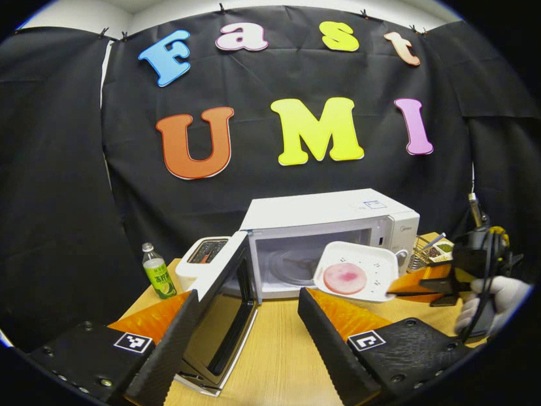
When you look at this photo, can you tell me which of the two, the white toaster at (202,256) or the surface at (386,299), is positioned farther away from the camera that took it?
The white toaster at (202,256).
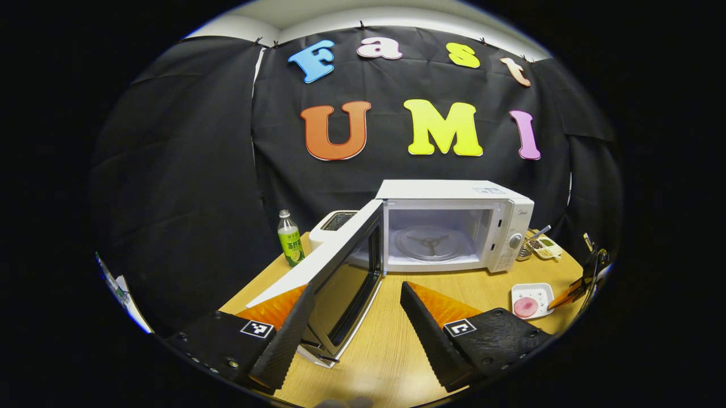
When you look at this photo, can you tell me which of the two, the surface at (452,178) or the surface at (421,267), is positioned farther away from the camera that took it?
The surface at (452,178).
